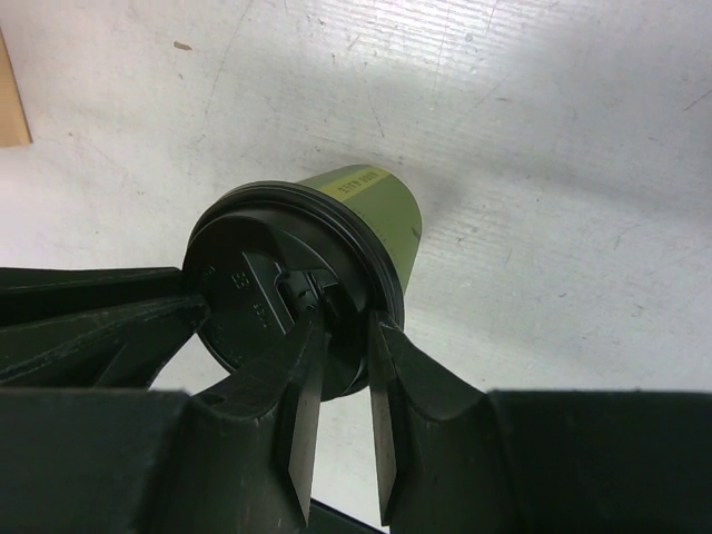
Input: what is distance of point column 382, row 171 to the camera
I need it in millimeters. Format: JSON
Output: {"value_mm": 233}
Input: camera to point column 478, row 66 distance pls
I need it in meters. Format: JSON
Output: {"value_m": 0.208}
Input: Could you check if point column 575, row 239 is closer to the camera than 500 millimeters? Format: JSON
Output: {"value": true}
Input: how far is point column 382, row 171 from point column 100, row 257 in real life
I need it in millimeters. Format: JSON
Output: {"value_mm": 260}
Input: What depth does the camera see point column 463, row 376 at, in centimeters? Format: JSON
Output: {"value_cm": 28.3}
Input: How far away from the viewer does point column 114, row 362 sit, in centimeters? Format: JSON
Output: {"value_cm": 13.7}
